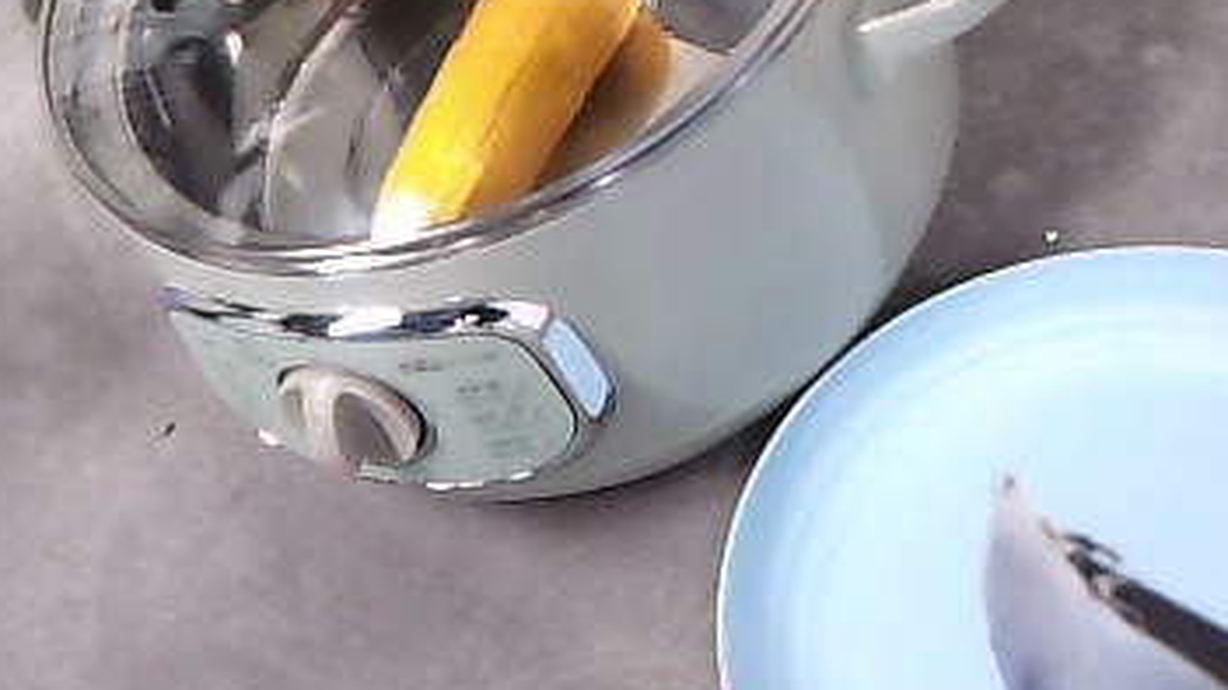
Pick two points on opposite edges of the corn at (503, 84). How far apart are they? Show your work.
Real size ≈ 4.1 cm
Edge pixels: (450, 52), (569, 124)
Size in the image = √((569 - 450)² + (124 - 52)²) = 139 px
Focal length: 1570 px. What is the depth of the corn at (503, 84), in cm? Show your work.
Distance = focal length × real size / size in the image = 1570 × 4.1 / 139 = 46.3 cm
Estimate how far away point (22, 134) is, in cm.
65.9
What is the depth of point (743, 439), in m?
0.453
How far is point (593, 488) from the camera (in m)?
0.437
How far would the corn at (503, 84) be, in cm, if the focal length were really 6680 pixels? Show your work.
Distance = focal length × real size / size in the image = 6680 × 4.1 / 139 = 197.0 cm
